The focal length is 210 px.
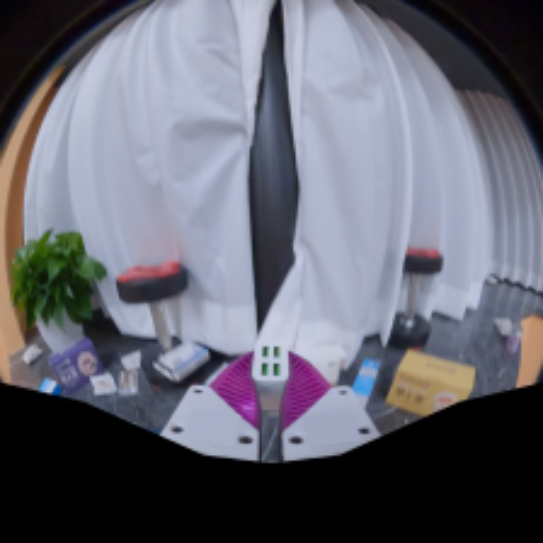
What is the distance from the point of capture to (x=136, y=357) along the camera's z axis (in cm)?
48.5

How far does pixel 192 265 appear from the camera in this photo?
0.412 m

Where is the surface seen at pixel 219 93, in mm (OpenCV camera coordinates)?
(-98, -333, 280)

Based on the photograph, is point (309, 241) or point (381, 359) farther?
point (381, 359)

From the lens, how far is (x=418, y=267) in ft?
1.387

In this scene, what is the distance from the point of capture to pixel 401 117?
31.8 cm

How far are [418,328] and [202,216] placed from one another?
0.622m

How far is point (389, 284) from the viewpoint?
18.92 inches

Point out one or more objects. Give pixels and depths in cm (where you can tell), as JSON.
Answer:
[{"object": "small white charger", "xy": [270, 367]}, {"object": "green plant", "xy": [54, 279]}, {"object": "cardboard box", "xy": [432, 379], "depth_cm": 23.8}]

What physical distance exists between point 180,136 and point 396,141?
439mm

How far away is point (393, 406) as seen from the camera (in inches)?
11.81

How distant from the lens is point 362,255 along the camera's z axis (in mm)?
362

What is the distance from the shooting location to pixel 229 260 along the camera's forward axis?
1.315 feet

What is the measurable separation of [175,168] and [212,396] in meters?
0.353

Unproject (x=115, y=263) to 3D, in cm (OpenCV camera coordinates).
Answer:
(-40.7, -2.0, 43.9)

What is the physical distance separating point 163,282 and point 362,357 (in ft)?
1.637

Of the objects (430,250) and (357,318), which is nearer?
(357,318)

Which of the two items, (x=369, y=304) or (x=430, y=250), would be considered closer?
(x=369, y=304)
